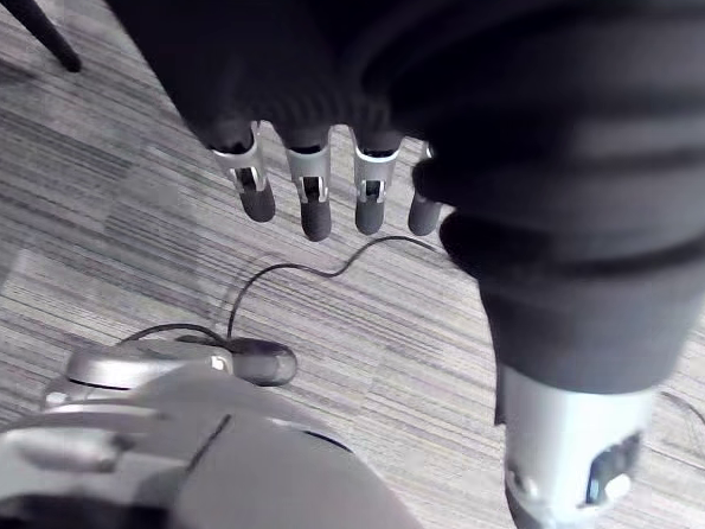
Query: What distance is the surface at (446, 504) from the camera at?
Result: roughly 58.8 centimeters
Query: Kindly provide the distance between the surface at (446, 504) and the surface at (316, 196).
Result: roughly 62.4 centimeters
Query: Which would the camera see as farther away: the surface at (280, 412) or the surface at (273, 388)?
Result: the surface at (273, 388)
Query: distance from camera to the surface at (363, 244)?
Result: roughly 59.5 centimeters
